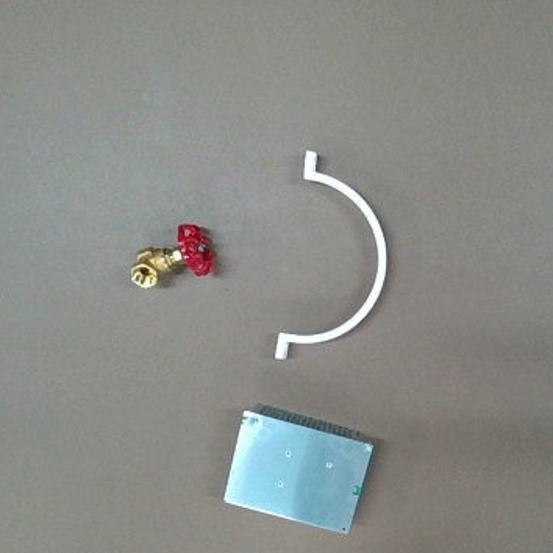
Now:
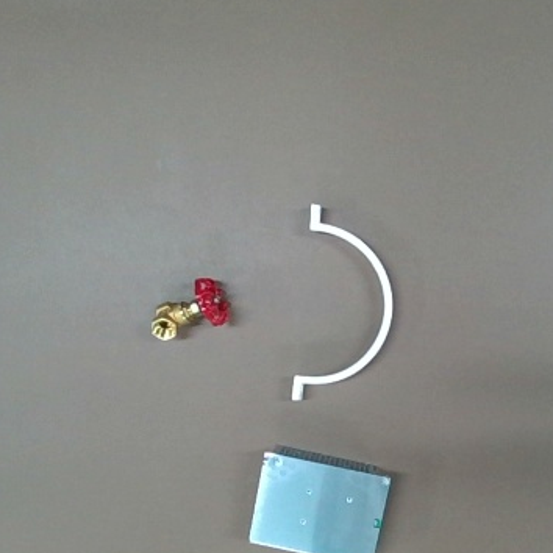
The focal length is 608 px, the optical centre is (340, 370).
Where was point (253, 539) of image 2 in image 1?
[229, 499]
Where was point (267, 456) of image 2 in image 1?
[247, 415]
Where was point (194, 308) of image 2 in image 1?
[177, 255]
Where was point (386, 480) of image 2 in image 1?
[368, 447]
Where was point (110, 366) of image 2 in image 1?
[87, 311]
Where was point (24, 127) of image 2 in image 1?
[1, 47]
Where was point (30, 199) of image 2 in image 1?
[7, 127]
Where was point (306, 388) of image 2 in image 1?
[291, 346]
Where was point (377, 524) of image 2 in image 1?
[356, 490]
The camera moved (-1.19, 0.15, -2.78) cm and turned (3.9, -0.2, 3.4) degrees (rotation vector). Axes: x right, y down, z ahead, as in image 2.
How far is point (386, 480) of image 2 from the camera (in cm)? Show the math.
In image 1: (368, 447)
Lens distortion: small
Without the rotation = (368, 447) rotated by (-3.9, 0.2, -3.4) degrees = (376, 488)
Shift in x = 376 − 386 = -10 px
Pixels from centre = 376 − 340 = 36 px
Depth = (focal length × move right − pixels from centre × move ahead) / shift = (608 × (-1.19) − 36 × (-2.78)) / (-10) = (-723.52 − (-100.08)) / (-10) = -623.44 / (-10) = 62.3 cm
